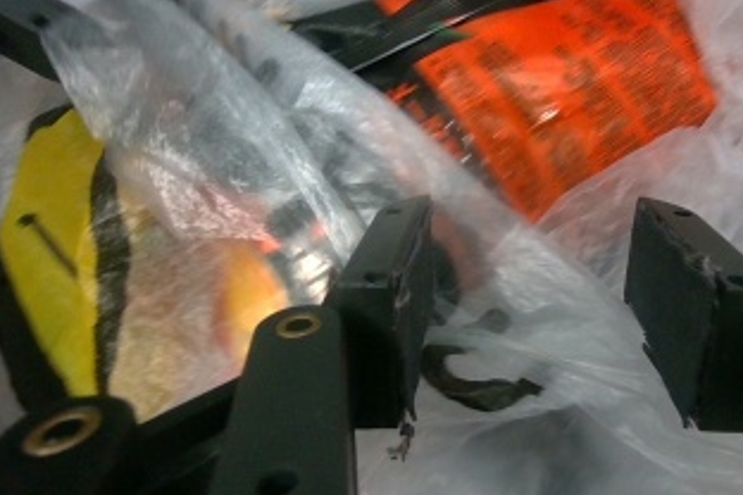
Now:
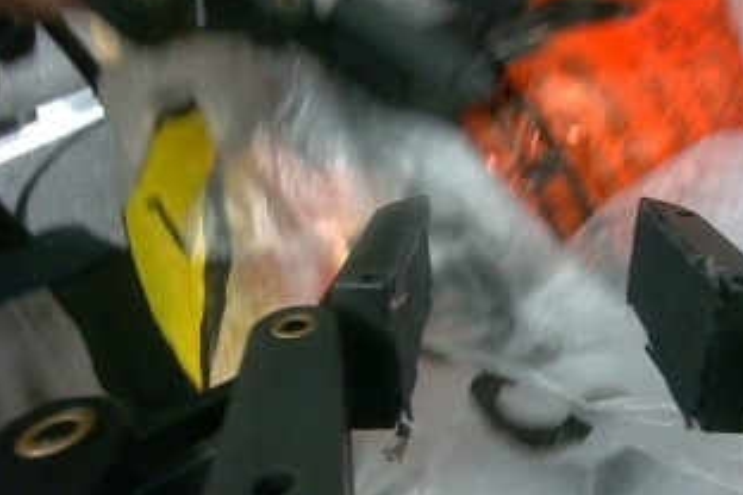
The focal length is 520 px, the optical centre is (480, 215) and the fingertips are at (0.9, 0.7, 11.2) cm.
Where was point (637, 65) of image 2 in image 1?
[564, 56]
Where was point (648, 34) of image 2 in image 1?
[579, 18]
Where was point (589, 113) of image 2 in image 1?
[514, 111]
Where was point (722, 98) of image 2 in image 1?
[665, 92]
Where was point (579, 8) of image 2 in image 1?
out of view
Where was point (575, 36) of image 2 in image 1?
[497, 25]
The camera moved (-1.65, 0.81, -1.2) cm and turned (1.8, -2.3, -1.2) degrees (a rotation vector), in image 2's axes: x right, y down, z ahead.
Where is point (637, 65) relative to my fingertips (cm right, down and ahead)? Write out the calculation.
Same point in image 1: (564, 56)
Lens distortion: small
With the camera's turn undone = (564, 56) rotated by (-1.8, 2.3, 1.2) degrees = (588, 75)
Disparity in x = 588 − 637 = -49 px
Pixels from centre = 588 − 480 = 108 px
Depth = (focal length × move right − pixels from centre × move ahead) ÷ disparity = (520 × (-1.65) − 108 × (-1.2)) ÷ (-49) = (-858 − (-129.6)) ÷ (-49) = -728.4 ÷ (-49) = 14.9 cm
Right of the camera = (x − centre x) × depth ÷ focal length = (637 − 480) × 14.9 ÷ 520 = 4.5 cm
Down from the camera = (y − centre y) × depth ÷ focal length = (65 − 215) × 14.9 ÷ 520 = -4.3 cm
Offset = (right, down, depth) − fingertips = (4.5, -4.3, 14.9) − (0.9, 0.7, 11.2) = (3.6, -5.0, 3.7) cm
Would closing now pinch that exact spot? no
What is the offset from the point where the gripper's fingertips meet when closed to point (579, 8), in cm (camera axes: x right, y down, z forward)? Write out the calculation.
Same point in image 1: out of view, so can't triangulate
Depth ≈ 15.2 cm
Right of the camera = (x − centre x) × depth ÷ focal length = (579 − 480) × 15.2 ÷ 520 = 2.9 cm
Down from the camera = (y − centre y) × depth ÷ focal length = (8 − 215) × 15.2 ÷ 520 = -6.1 cm
Offset = (right, down, depth) − fingertips = (2.9, -6.1, 15.2) − (0.9, 0.7, 11.2) = (2.0, -6.8, 4.0) cm
Would closing now pinch that exact spot? no
